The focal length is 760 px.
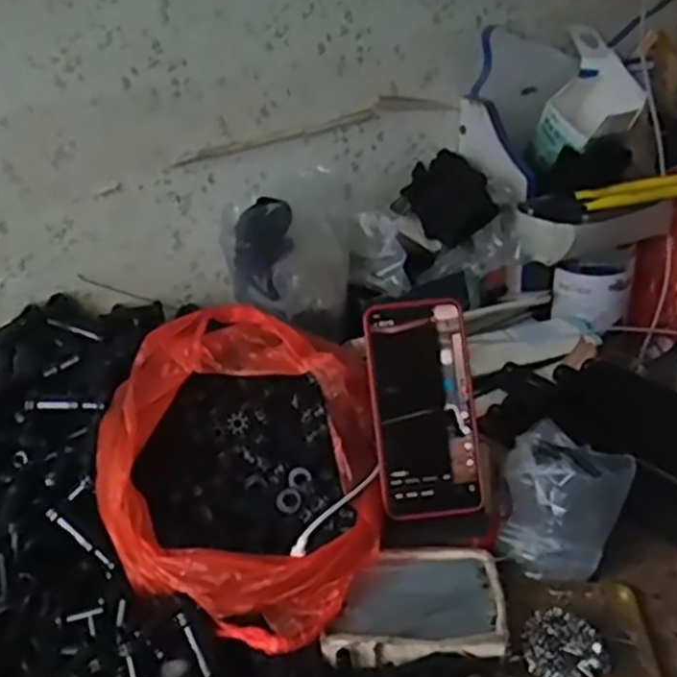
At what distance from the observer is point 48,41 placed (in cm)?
69.4

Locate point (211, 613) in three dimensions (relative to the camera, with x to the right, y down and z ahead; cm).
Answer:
(-8.6, 18.7, 51.5)

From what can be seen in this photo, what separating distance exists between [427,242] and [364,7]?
27.4 cm

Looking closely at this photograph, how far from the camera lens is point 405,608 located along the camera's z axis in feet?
1.791

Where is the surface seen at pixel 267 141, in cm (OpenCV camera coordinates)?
(-7.9, -22.0, 84.4)

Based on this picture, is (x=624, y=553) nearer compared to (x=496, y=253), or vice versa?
(x=624, y=553)

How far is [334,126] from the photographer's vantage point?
34.52 inches

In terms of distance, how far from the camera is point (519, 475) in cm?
60.0

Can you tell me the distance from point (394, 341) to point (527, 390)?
226mm

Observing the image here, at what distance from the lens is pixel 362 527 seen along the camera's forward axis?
0.550m

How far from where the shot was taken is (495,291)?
0.976m

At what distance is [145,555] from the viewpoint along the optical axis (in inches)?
20.43

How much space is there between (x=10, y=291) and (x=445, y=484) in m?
0.487

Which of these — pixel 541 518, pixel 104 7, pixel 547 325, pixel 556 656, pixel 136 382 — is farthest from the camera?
pixel 547 325

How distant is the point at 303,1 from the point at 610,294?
19.07 inches

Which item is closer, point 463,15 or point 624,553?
point 624,553

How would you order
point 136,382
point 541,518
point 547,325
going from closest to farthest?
point 541,518 → point 136,382 → point 547,325

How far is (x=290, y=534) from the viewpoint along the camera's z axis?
1.849ft

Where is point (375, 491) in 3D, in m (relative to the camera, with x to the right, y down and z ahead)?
(0.028, 0.116, 0.575)

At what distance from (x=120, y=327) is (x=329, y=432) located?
0.994 feet

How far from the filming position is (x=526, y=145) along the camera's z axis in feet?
3.238

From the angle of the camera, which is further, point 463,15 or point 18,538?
point 463,15

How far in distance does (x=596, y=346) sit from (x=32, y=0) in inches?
26.45
